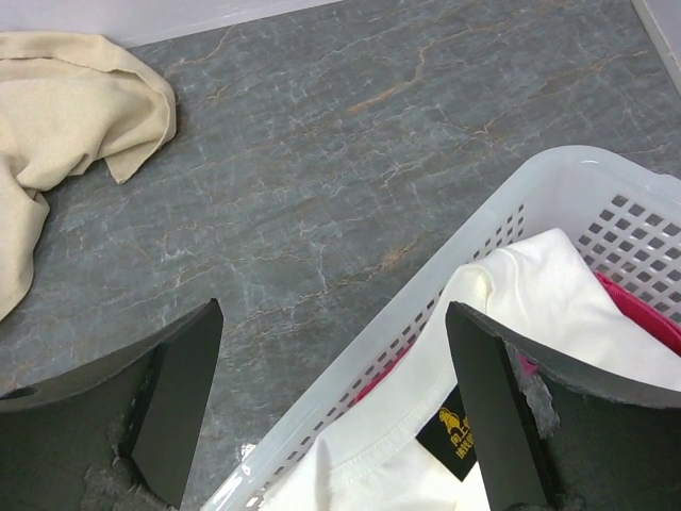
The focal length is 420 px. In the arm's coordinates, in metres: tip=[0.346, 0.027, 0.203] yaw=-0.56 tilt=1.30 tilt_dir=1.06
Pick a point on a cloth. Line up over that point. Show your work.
Cloth: at (81, 103)
Going straight down, the gripper lands at: (363, 359)
Error right in the image: about -0.296 m
Error up in the image: about 0.286 m
Image right, in the arm's axes = (cos(yaw), sin(yaw)) = (cos(-0.56), sin(-0.56)) = (0.847, -0.531)
Image up, in the arm's axes = (-sin(yaw), cos(yaw)) = (0.531, 0.847)
Move = error right * image right + error up * image up = -0.296 * (0.847, -0.531) + 0.286 * (0.531, 0.847) = (-0.099, 0.399) m
New position = tip + move = (0.346, 0.027) + (-0.099, 0.399) = (0.247, 0.426) m
Distance to move = sqrt((-0.099)^2 + 0.399^2) = 0.411 m
Already lined up (within 0.02 m)? 0.411 >= 0.02, so no
